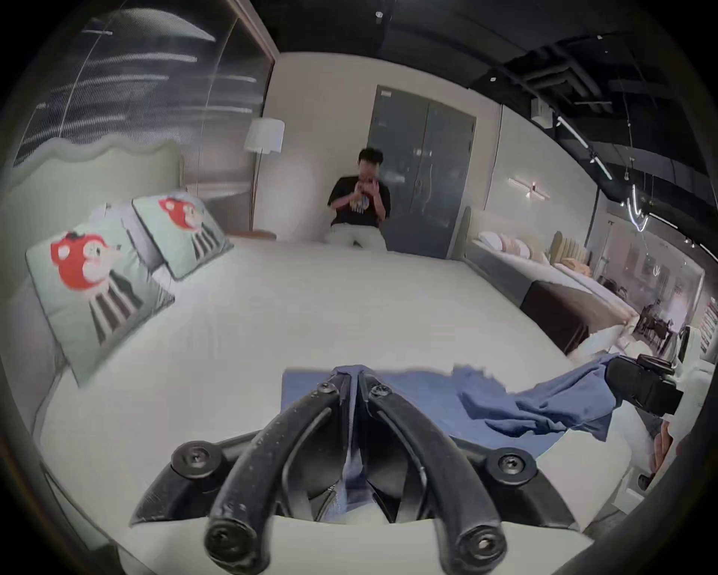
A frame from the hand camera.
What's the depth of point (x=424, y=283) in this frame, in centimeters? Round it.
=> 93 centimeters
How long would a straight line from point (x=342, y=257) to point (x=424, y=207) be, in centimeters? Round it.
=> 213 centimeters
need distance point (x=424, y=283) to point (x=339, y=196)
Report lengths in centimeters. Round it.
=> 111 centimeters
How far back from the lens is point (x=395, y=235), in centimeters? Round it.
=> 287 centimeters
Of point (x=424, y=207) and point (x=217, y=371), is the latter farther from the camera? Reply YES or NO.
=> NO
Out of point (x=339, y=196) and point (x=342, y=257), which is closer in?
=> point (x=342, y=257)
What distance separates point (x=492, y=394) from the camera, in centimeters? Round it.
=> 38 centimeters
